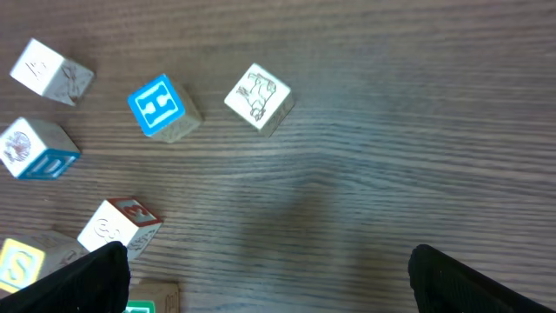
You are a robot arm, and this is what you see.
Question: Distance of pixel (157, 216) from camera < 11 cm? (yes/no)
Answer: no

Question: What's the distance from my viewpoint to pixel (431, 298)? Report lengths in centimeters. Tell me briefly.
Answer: The distance from the camera to pixel (431, 298) is 8.4 cm.

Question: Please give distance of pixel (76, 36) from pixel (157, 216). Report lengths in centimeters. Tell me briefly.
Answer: The segment joining pixel (76, 36) and pixel (157, 216) has a length of 16.1 cm.

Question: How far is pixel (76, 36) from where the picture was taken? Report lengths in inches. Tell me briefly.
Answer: Pixel (76, 36) has a depth from the camera of 8.8 in.

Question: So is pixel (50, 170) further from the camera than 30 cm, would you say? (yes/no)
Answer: no

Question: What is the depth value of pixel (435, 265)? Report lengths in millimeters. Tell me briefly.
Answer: Measured from the camera, pixel (435, 265) is 81 mm away.

